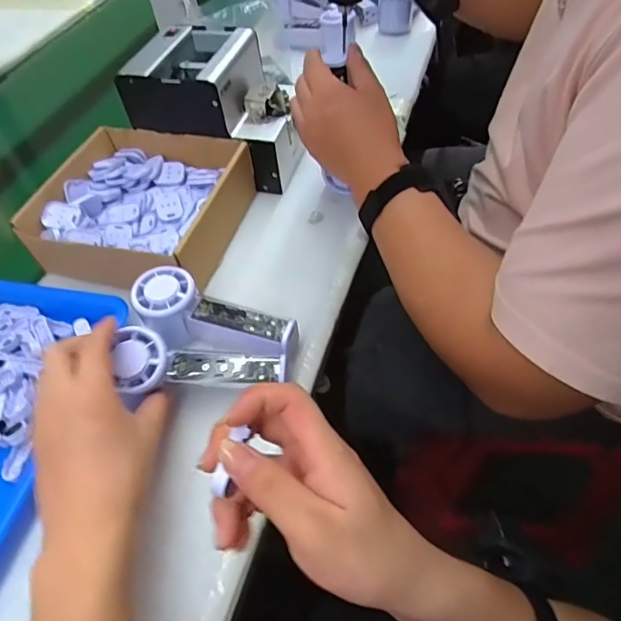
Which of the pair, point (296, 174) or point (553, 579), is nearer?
point (296, 174)

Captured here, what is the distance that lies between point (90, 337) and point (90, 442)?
83 millimetres

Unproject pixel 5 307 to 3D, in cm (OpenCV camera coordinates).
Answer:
(-32.1, -0.3, 50.9)

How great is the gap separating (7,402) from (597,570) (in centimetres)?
96.8

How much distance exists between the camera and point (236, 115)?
1.834 ft

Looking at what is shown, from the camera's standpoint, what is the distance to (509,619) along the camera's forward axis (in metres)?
0.281

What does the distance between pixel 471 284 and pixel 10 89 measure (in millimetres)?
981

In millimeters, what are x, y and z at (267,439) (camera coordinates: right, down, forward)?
(-27, 80, 298)

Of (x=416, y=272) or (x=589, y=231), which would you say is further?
(x=416, y=272)

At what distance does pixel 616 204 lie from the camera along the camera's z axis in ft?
0.845

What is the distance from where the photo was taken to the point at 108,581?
0.893 ft

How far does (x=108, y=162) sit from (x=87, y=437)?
39.7 cm

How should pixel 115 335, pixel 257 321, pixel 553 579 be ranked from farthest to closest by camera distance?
pixel 553 579 → pixel 257 321 → pixel 115 335

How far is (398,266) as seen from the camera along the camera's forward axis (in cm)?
41.8

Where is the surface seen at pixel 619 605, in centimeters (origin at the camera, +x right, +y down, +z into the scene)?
(53.1, 50.8, 83.0)

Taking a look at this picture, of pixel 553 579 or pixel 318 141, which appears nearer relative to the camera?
pixel 318 141

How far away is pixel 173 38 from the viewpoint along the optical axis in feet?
1.904

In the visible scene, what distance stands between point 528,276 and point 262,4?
18.85 inches

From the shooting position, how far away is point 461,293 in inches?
14.46

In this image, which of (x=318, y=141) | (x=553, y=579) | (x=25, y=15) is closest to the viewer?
(x=318, y=141)

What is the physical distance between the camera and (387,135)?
45.1 centimetres

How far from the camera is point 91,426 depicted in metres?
0.312

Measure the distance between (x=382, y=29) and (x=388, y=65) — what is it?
0.124 metres
